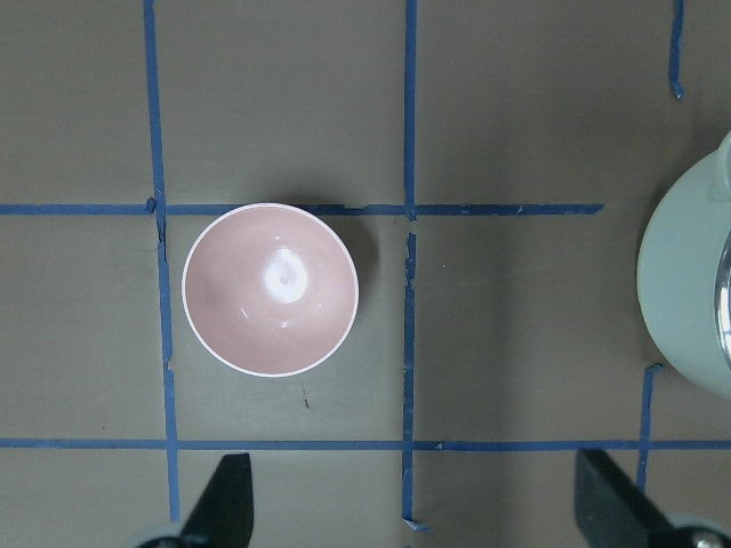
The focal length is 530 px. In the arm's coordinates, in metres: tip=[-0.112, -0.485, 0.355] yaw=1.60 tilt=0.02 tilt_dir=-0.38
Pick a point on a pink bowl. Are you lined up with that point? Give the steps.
Pink bowl: at (270, 279)
Going straight down, the gripper lands at: (385, 287)
Gap right in the image ≈ -0.111 m
Gap up in the image ≈ 0.011 m
Image right, in the arm's axes = (cos(yaw), sin(yaw)) = (cos(1.60), sin(1.60)) = (-0.029, 1.000)
Image up, in the arm's axes = (-sin(yaw), cos(yaw)) = (-1.000, -0.029)
Move = gap right × image right + gap up × image up = -0.111 × (-0.029, 1.000) + 0.011 × (-1.000, -0.029) = (-0.008, -0.111) m
Goal = tip + move = (-0.112, -0.485) + (-0.008, -0.111) = (-0.120, -0.596) m
Length of the move = √((-0.008)² + (-0.111)²) = 0.111 m
Lined up (within 0.02 m)? 0.111 ≥ 0.02, so no
